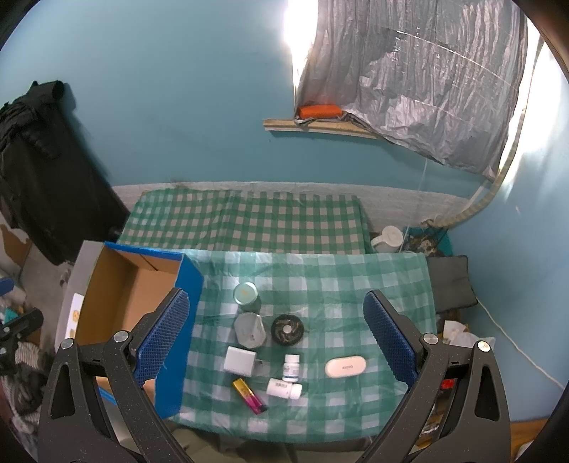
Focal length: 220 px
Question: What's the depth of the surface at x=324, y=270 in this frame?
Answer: 43.7 centimeters.

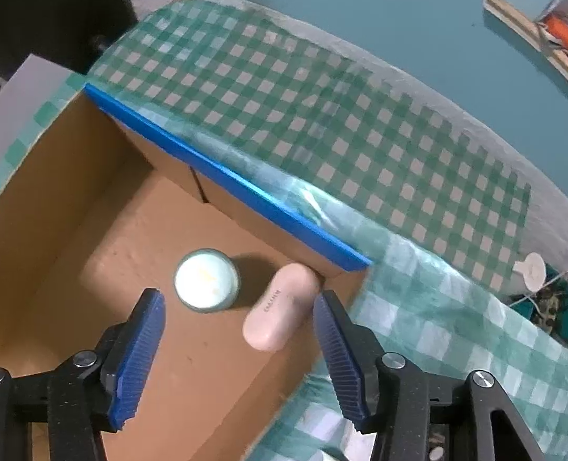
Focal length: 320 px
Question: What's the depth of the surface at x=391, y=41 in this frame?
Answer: 61.0 centimeters.

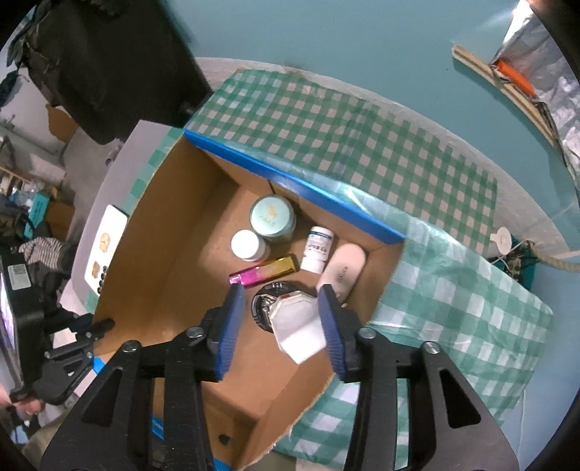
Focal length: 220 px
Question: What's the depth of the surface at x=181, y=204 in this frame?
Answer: 24.3 centimeters.

